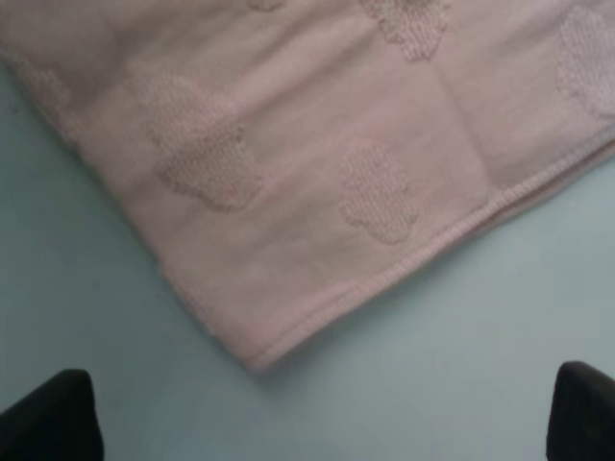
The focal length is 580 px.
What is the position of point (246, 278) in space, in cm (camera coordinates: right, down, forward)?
(-2.2, 1.6, 20.6)

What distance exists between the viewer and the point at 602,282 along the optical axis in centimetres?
23.2

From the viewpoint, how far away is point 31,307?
0.687ft

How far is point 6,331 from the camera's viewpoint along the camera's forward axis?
0.691 feet

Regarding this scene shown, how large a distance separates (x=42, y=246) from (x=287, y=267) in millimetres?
85

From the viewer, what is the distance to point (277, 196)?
0.674 feet

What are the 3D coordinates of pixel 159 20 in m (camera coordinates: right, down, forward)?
(-0.049, -0.069, 0.192)

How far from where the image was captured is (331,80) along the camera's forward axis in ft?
0.661

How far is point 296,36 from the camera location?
0.647 feet

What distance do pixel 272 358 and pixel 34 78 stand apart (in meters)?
0.123

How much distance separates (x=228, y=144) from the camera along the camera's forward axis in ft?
0.657

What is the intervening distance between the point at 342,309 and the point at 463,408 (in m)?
0.075

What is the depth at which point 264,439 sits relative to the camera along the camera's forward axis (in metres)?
0.231

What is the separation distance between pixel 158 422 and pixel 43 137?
0.112m

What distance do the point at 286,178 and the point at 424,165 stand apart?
0.164ft

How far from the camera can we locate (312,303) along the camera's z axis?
21.0 cm

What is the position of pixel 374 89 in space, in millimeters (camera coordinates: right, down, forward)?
(22, -50, 204)

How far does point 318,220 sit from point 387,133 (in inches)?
1.56
